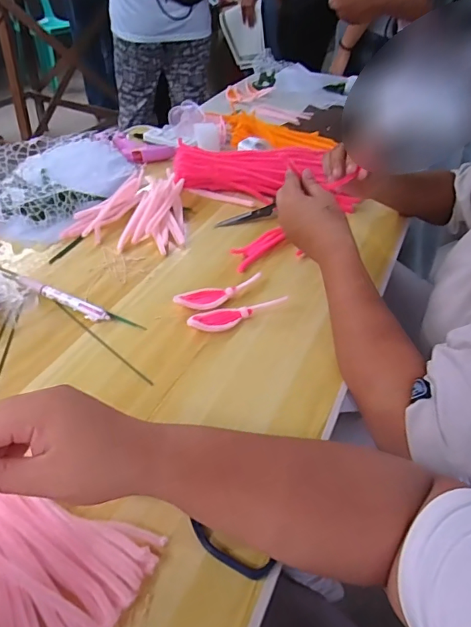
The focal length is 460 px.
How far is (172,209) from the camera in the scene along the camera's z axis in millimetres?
705

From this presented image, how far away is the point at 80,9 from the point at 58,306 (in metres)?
2.357

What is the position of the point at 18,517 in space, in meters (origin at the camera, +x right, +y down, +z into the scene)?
(-0.159, 0.149, 0.337)

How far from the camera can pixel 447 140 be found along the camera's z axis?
985 mm

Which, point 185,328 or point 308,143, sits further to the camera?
point 308,143

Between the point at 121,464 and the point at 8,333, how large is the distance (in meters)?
0.287

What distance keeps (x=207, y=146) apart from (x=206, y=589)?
0.764 metres

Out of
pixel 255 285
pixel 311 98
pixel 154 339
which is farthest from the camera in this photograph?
pixel 311 98

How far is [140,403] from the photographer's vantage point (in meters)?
0.446

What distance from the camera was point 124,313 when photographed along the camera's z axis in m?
0.541

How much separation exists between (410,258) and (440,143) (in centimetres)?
26.4

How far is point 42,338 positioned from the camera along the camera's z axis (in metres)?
0.505

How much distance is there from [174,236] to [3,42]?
1.504 m

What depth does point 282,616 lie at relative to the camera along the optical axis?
0.482 m

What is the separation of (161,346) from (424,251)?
32.20 inches

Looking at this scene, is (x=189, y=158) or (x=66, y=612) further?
(x=189, y=158)

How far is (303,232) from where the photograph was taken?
54.8 cm

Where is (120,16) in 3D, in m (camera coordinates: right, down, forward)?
(-0.391, -1.012, 1.571)

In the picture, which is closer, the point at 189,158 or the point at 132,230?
the point at 132,230

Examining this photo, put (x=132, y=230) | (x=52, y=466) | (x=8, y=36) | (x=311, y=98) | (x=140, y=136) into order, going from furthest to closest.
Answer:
(x=8, y=36), (x=311, y=98), (x=140, y=136), (x=132, y=230), (x=52, y=466)

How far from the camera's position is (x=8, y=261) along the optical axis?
67.3cm

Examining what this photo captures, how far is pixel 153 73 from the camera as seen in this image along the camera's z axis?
169.5 cm

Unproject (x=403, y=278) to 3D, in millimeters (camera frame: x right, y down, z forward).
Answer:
(347, -74, 958)
